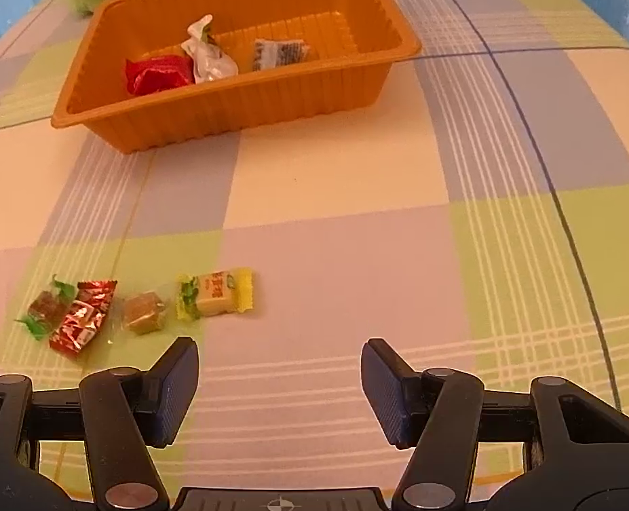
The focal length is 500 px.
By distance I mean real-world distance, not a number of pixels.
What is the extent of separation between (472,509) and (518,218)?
270 millimetres

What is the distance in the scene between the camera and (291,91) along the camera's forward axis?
352 mm

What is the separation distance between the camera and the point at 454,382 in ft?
0.307

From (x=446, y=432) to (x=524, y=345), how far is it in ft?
0.645

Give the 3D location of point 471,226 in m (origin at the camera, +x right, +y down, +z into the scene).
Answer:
(0.097, -0.017, 0.302)

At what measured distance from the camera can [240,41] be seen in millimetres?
468

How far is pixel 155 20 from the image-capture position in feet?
1.513

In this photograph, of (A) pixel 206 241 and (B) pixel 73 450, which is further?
(A) pixel 206 241

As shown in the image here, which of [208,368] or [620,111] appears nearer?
[208,368]

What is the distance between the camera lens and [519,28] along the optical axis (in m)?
0.438

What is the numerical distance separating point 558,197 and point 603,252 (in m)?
0.051

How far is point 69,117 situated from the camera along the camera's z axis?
1.078 ft

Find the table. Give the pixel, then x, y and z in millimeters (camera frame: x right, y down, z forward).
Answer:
(349, 193), at (23, -40, 333)

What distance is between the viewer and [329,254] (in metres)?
0.305

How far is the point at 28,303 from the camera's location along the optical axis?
0.308 m

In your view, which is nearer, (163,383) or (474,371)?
(163,383)

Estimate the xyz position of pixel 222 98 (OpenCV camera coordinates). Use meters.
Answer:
(-0.065, -0.112, 0.345)

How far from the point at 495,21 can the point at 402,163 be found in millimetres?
234
